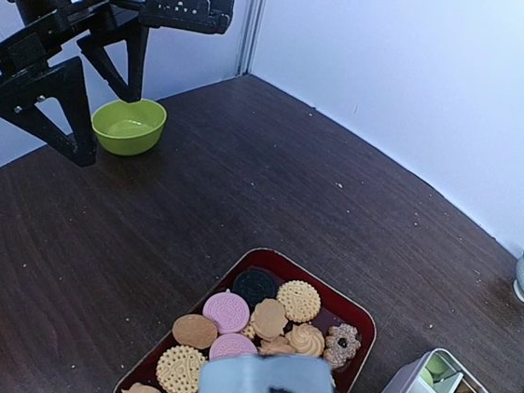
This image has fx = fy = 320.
What distance along the pointing axis separates the jaws from the tray at [267, 260] in mm? No need to be exact. -> about 241 mm
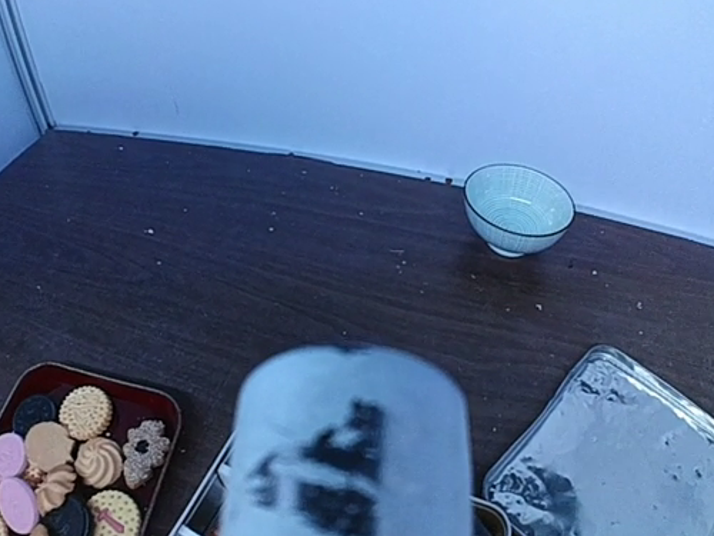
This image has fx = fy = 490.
What distance along the pointing axis separates the jaws from the dark red tray at [137, 402] in mm? No need to be exact. -> about 216 mm
